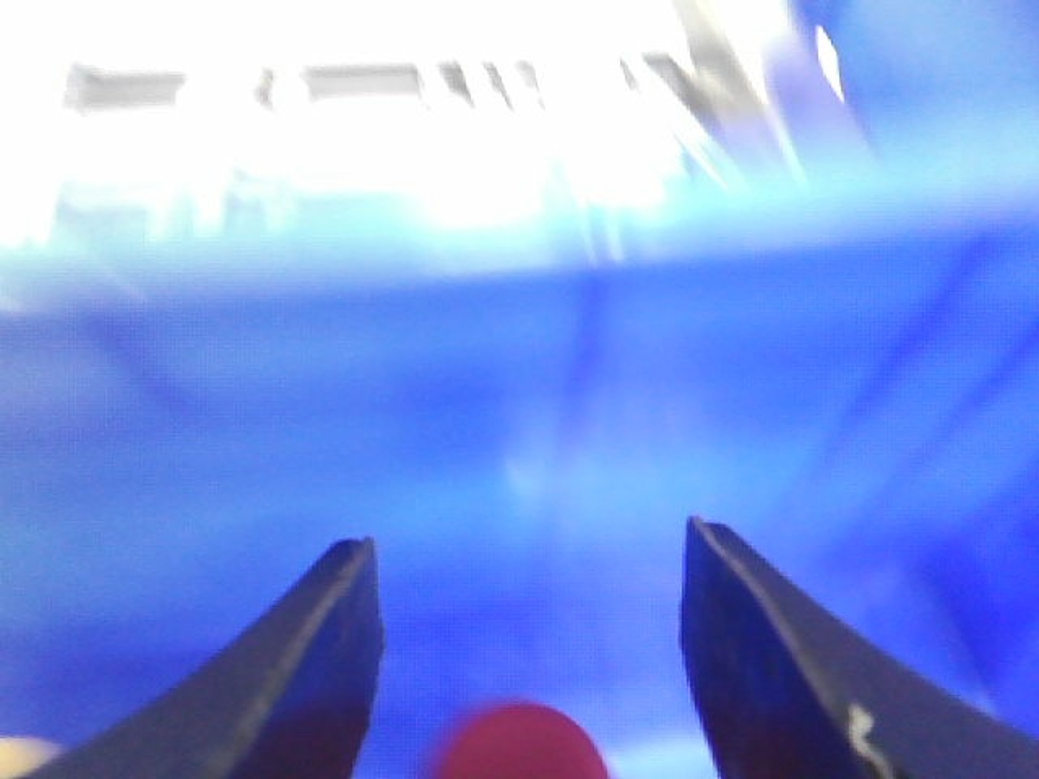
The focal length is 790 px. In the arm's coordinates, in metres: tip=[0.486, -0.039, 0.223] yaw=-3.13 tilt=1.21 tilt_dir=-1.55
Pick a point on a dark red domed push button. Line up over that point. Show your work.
Dark red domed push button: pixel (513, 739)
Spot straight below the gripper: (544, 770)
Offset right in the image: about -0.006 m
Offset up in the image: about 0.006 m
Image right, in the arm's axes = (cos(yaw), sin(yaw)) = (cos(-3.13), sin(-3.13)) = (-1.000, -0.012)
Image up, in the arm's axes = (-sin(yaw), cos(yaw)) = (0.012, -1.000)
Move = offset right * image right + offset up * image up = -0.006 * (-1.000, -0.012) + 0.006 * (0.012, -1.000) = (0.006, -0.006) m
Target = tip + move = (0.486, -0.039) + (0.006, -0.006) = (0.492, -0.045) m
Length of the move = sqrt(0.006^2 + (-0.006)^2) = 0.008 m
Lined up before the move (within 0.02 m)? 0.008 < 0.02, so yes
